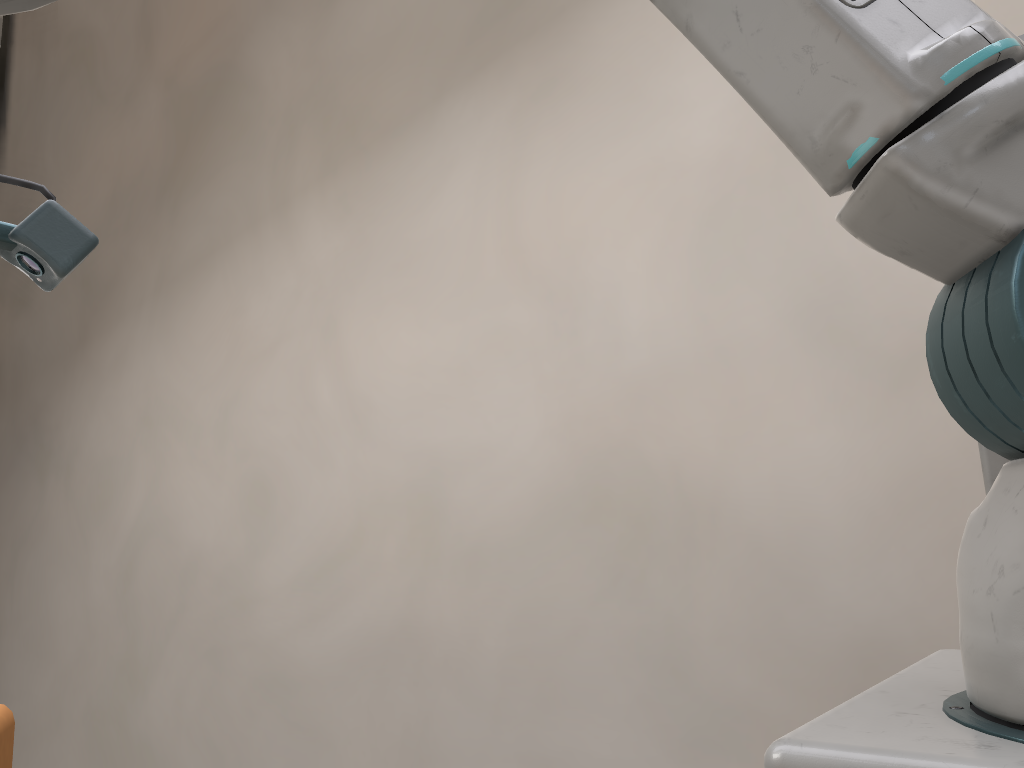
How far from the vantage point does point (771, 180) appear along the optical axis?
989 millimetres

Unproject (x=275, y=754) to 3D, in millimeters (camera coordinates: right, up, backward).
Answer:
(-411, -643, -1435)

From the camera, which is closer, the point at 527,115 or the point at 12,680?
the point at 527,115

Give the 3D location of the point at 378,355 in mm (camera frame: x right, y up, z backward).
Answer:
(-225, 48, -1394)

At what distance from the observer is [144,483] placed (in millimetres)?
1830

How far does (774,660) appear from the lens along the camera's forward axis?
918mm

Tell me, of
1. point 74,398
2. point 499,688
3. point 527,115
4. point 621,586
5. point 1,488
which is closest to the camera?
point 621,586

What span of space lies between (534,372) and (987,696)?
0.873 m

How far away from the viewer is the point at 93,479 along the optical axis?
198.4 cm

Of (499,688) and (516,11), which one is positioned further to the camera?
(516,11)

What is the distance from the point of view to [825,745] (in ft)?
1.031

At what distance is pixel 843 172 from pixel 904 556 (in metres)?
0.596

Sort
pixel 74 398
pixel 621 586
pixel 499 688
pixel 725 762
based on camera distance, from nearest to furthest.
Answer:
pixel 725 762, pixel 621 586, pixel 499 688, pixel 74 398

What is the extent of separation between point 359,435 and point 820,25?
114.1 cm

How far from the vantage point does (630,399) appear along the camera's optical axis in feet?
3.525

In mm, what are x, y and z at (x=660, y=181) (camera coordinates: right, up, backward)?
(195, 266, -1086)

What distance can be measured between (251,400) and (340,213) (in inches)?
16.07

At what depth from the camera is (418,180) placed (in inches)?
54.50

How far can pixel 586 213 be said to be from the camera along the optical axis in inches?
45.51

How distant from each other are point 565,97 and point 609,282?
0.981 ft

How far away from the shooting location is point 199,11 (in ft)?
6.352

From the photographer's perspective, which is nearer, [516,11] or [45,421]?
[516,11]

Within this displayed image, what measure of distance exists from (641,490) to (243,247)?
3.443ft
